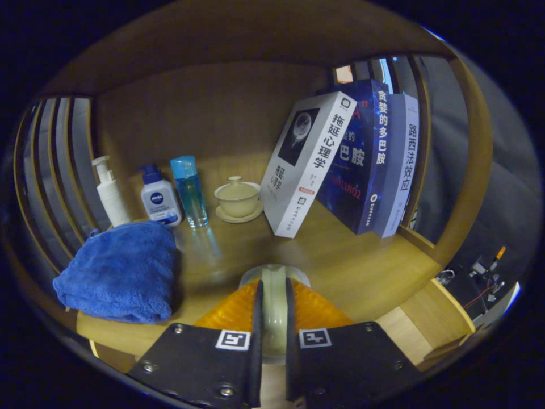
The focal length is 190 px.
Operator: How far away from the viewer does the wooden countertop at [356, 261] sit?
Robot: 22.0 centimetres
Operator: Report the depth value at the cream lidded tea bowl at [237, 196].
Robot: 28.9 centimetres
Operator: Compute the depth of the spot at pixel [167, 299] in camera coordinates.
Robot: 13.8 centimetres
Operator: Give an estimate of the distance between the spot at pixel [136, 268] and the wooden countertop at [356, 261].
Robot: 26.6 centimetres
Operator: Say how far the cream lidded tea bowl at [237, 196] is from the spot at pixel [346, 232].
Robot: 18.7 centimetres
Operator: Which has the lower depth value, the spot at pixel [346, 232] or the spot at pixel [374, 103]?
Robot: the spot at pixel [374, 103]
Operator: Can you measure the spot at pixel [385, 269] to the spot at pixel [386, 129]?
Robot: 21.3 centimetres
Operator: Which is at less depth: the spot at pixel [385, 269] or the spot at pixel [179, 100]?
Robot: the spot at pixel [385, 269]
